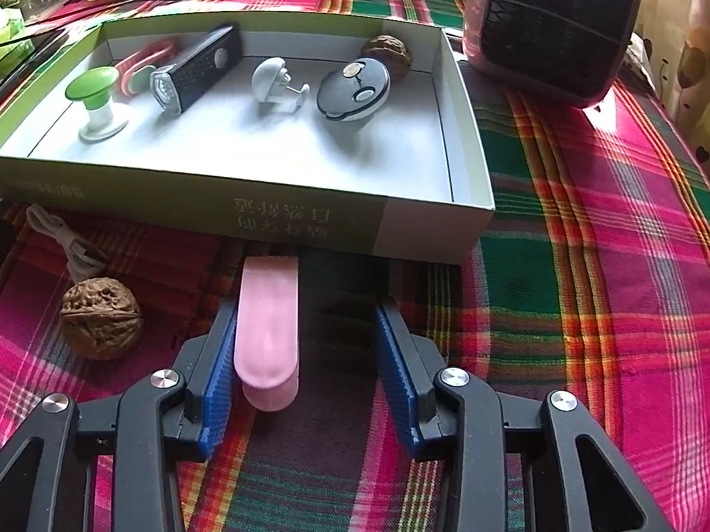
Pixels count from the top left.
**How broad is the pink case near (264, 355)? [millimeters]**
17 millimeters

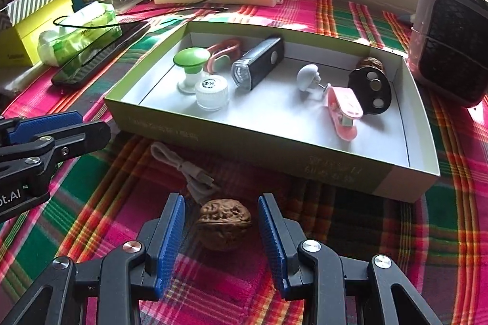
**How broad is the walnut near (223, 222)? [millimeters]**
28 millimeters

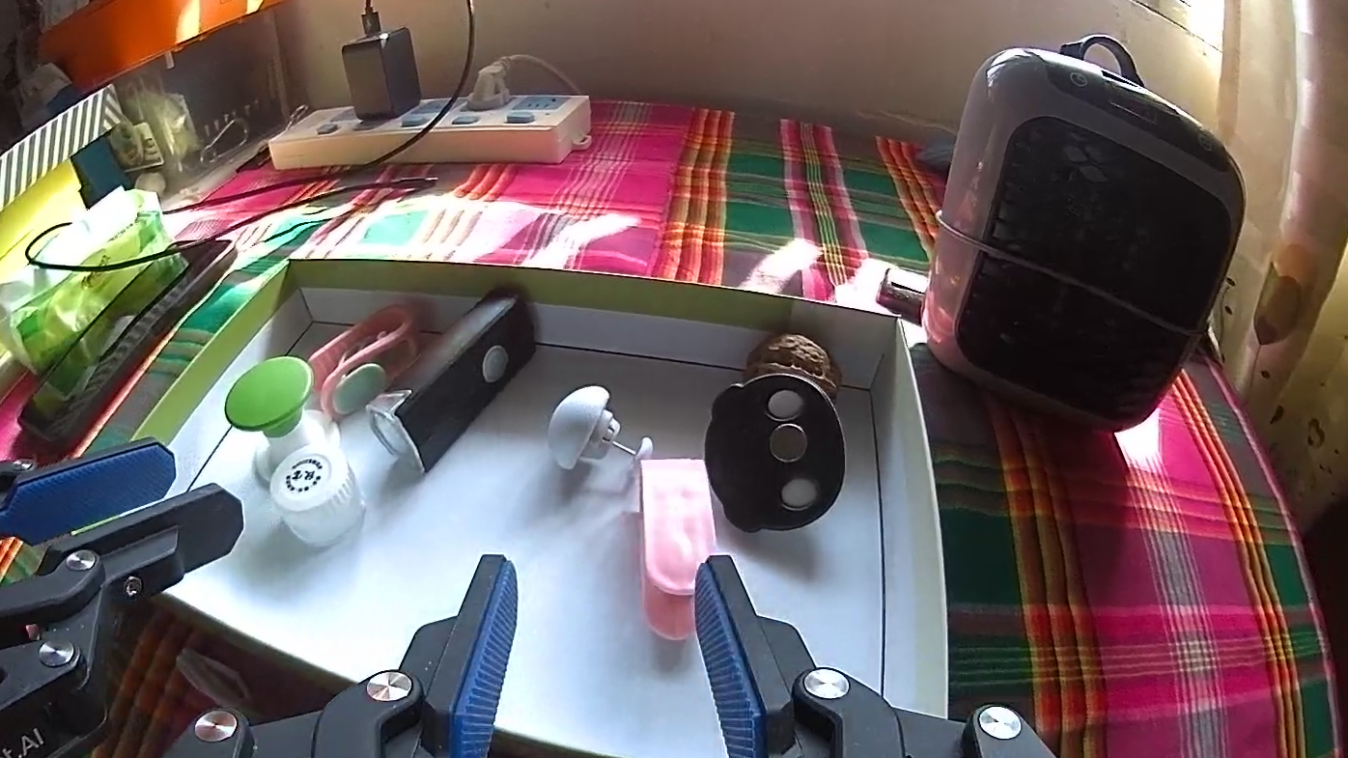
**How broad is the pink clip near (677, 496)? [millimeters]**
17 millimeters

